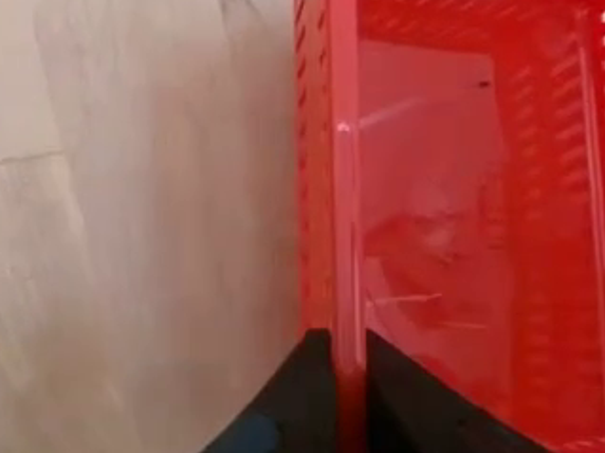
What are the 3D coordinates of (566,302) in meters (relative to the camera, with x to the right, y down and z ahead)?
(0.071, 0.021, 0.169)

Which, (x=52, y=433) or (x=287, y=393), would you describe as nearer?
(x=287, y=393)

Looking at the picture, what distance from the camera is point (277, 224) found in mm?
149

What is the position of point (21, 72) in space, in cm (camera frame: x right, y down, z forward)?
(-6.0, -3.3, 13.0)

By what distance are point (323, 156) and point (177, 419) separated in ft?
0.22

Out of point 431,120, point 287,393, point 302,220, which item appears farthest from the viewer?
point 431,120

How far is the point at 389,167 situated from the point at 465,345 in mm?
50

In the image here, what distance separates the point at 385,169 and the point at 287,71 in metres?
0.04

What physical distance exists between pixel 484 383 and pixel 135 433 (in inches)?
3.49

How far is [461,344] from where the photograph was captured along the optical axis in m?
0.16

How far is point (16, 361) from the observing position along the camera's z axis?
11.9 centimetres

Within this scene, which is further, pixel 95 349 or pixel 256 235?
pixel 256 235

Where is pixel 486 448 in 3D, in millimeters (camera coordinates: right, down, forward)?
(19, 23, 64)

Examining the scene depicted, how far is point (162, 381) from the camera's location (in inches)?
5.12

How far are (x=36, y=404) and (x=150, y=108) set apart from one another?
2.71 inches

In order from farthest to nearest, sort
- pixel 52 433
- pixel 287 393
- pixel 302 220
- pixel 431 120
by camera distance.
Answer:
pixel 431 120
pixel 302 220
pixel 52 433
pixel 287 393

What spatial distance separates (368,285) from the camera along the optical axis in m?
0.15

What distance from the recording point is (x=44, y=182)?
12.8cm

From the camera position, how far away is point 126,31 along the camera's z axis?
0.468ft

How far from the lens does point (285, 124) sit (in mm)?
156

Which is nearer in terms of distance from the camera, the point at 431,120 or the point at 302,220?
the point at 302,220

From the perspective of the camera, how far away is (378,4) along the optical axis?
164 millimetres

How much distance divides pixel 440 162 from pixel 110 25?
0.09 metres
